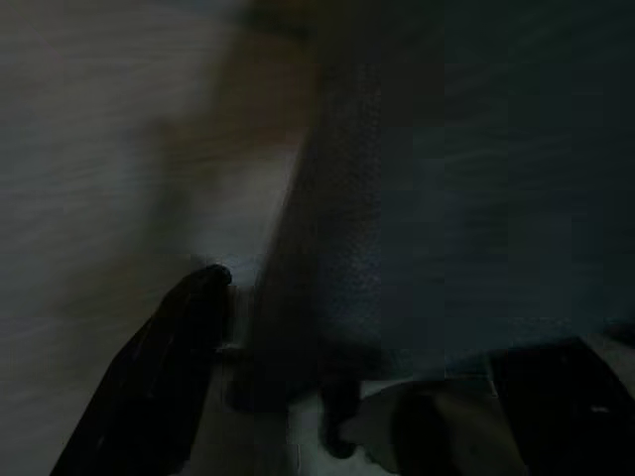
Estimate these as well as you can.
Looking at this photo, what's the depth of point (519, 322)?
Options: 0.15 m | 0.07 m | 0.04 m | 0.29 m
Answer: 0.07 m
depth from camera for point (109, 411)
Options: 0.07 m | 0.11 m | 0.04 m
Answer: 0.07 m
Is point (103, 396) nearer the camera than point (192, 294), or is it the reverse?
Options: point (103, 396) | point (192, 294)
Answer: point (103, 396)
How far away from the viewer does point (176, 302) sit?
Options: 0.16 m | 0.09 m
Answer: 0.09 m
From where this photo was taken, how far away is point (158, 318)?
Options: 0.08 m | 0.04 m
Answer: 0.08 m
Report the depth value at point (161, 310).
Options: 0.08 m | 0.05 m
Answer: 0.08 m
